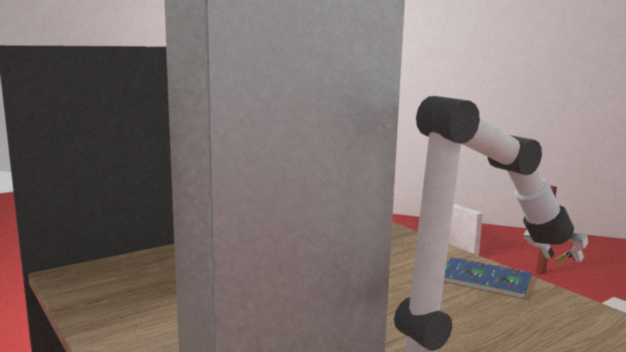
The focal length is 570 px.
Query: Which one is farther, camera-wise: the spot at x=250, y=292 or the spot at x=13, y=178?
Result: the spot at x=13, y=178
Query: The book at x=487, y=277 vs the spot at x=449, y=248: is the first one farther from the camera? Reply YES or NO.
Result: NO
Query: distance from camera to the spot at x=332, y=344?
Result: 871 millimetres
